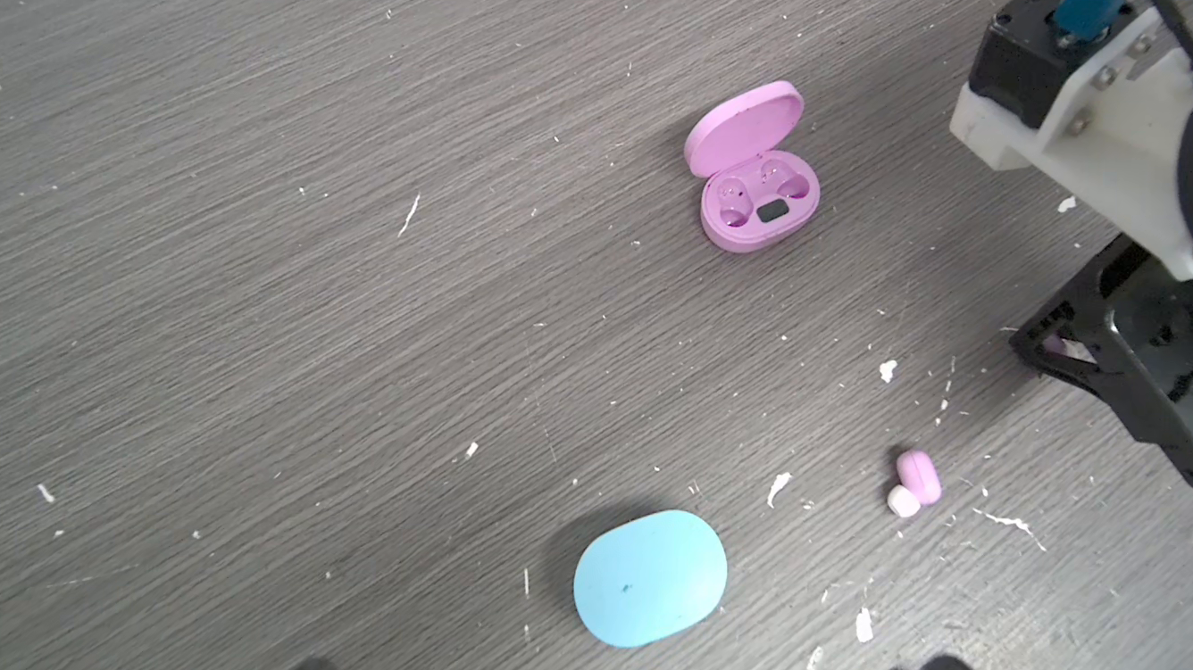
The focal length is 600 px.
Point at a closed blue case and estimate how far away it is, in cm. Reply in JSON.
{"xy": [649, 578], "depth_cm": 22.1}
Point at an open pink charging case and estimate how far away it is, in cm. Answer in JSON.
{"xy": [757, 187], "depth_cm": 28.4}
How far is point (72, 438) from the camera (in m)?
0.258
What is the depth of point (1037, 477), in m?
0.264
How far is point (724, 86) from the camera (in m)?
0.329
